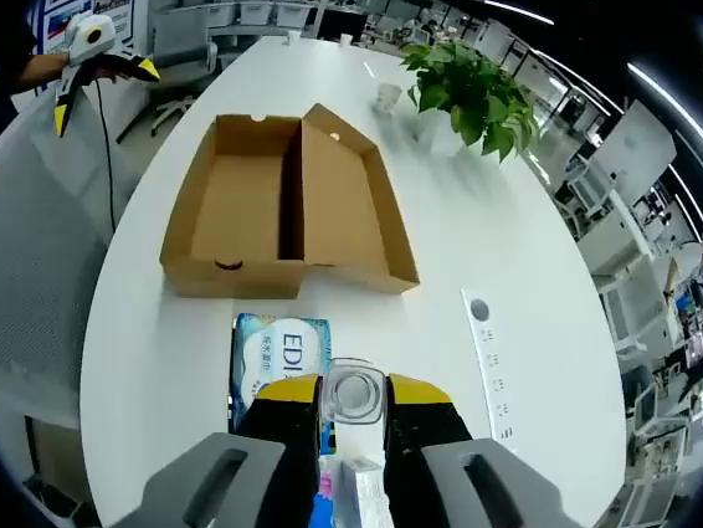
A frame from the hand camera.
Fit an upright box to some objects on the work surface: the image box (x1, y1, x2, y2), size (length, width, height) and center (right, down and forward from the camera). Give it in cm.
- open cardboard box: [160, 104, 419, 298]; [31.7, 31.4, 9.0]; [-8.0, -10.2, 35.7] cm

